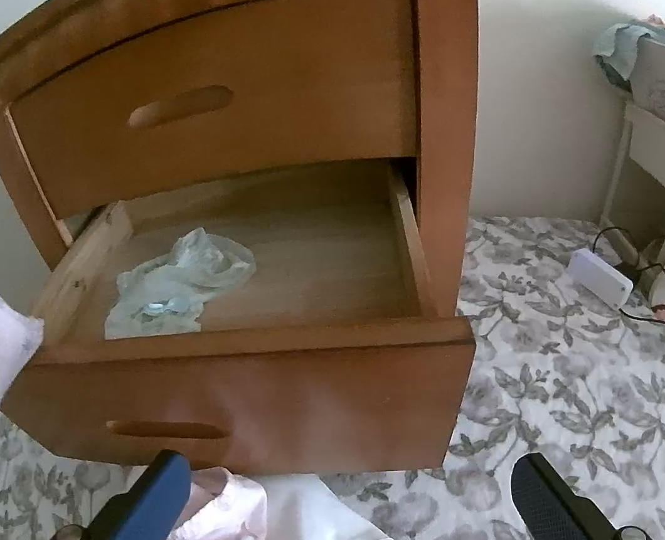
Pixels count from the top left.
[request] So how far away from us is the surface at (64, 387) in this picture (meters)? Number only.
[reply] 0.197
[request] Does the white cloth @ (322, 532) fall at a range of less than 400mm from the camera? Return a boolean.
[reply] True
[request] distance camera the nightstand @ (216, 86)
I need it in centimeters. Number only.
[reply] 27.7
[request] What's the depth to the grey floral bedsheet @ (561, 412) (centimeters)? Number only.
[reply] 38.0
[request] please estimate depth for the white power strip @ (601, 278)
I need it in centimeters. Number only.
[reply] 50.2
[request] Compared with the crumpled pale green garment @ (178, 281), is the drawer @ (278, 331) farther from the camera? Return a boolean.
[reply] False
